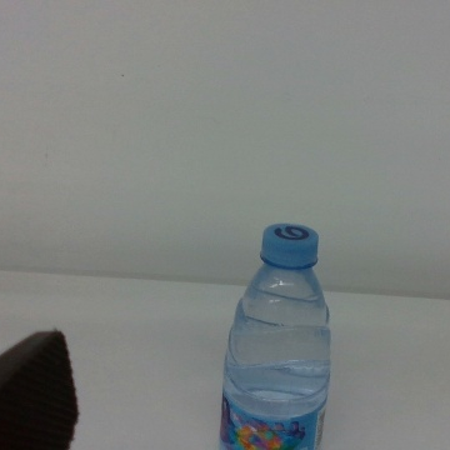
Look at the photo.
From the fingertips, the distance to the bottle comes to two hundred thirty-two millimetres.
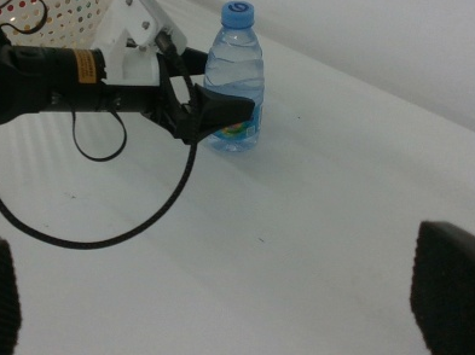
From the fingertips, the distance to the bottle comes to four hundred thirty-six millimetres.
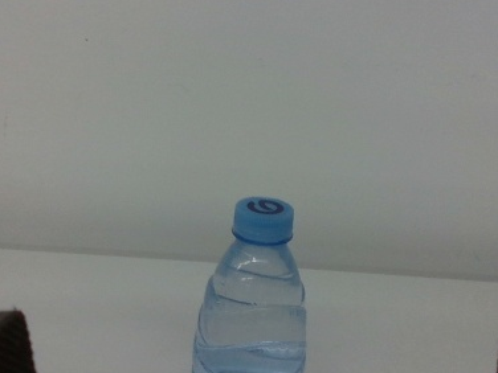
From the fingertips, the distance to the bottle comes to two hundred thirty-three millimetres.
